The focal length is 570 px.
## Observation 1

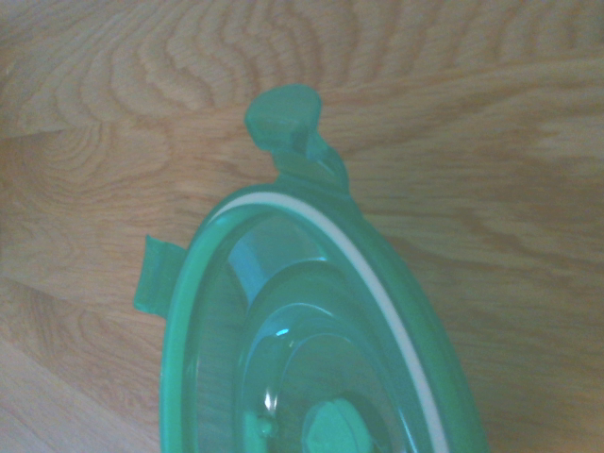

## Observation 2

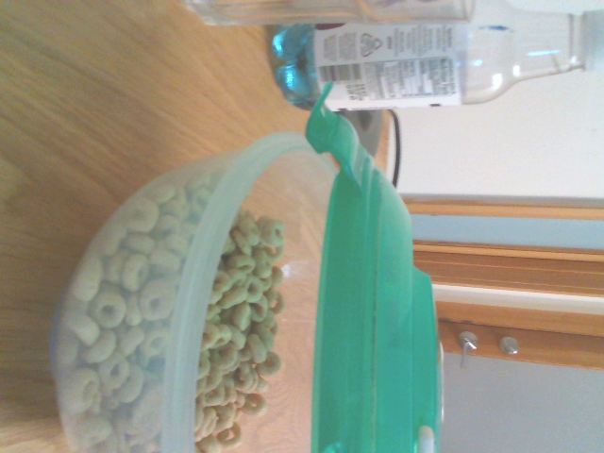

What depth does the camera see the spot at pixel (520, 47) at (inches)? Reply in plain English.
Roughly 12.4 inches.
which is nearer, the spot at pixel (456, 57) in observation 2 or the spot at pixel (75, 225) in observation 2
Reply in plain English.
The spot at pixel (75, 225) in observation 2 is closer.
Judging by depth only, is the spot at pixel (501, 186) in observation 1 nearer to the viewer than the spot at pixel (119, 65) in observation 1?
yes
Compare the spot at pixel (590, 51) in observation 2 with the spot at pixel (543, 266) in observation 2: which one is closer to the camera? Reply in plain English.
That would be the spot at pixel (590, 51) in observation 2.
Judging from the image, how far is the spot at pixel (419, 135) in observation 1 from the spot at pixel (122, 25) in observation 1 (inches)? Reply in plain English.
Straight line: 6.8 inches.
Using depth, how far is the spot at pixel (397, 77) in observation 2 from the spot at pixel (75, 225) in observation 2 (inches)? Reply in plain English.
Looks like 7.8 inches.
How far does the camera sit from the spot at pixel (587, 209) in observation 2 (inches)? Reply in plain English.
Looks like 35.7 inches.
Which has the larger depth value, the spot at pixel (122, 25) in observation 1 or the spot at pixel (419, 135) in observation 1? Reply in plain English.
the spot at pixel (122, 25) in observation 1
